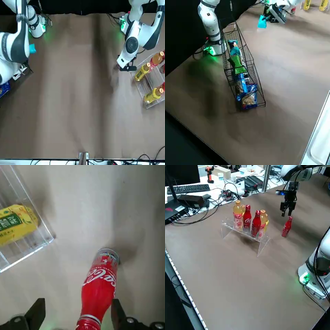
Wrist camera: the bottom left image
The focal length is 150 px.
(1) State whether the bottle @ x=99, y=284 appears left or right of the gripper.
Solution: Right.
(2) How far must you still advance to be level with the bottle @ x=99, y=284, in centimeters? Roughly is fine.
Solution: 5 centimeters.
